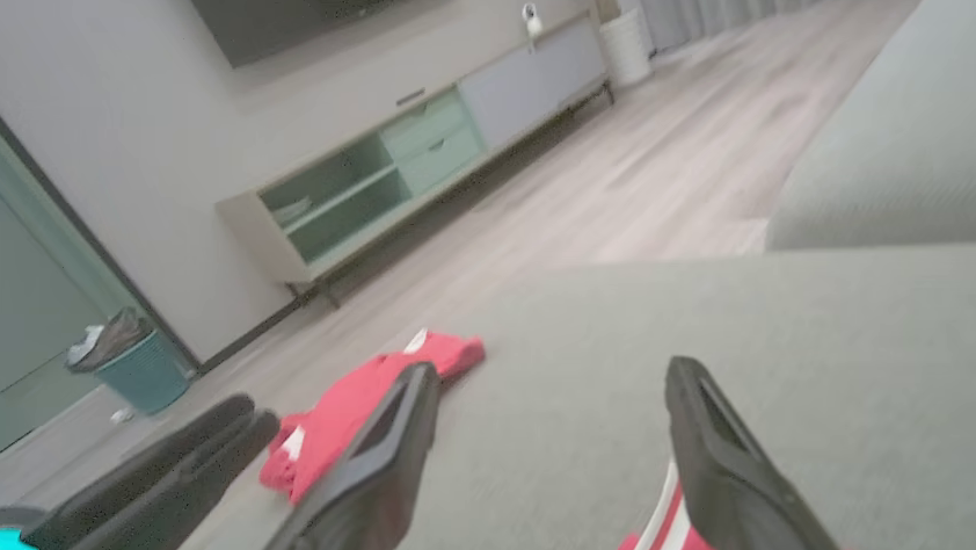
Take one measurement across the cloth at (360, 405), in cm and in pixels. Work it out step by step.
Physical size ≈ 19.1 cm
Opposite edges: (261, 482), (451, 337)
Size in pixels = √((451 - 261)² + (482 - 337)²) = 239 px
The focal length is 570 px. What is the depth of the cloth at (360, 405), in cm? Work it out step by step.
Distance from the camera = focal length · physical size / size in pixels = 570 · 19.1 / 239 = 45.6 cm
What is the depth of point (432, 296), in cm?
179.4
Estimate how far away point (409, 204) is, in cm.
233.5
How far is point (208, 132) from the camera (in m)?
2.143
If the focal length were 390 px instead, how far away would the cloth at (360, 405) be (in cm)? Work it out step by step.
Distance from the camera = focal length · physical size / size in pixels = 390 · 19.1 / 239 = 31.2 cm
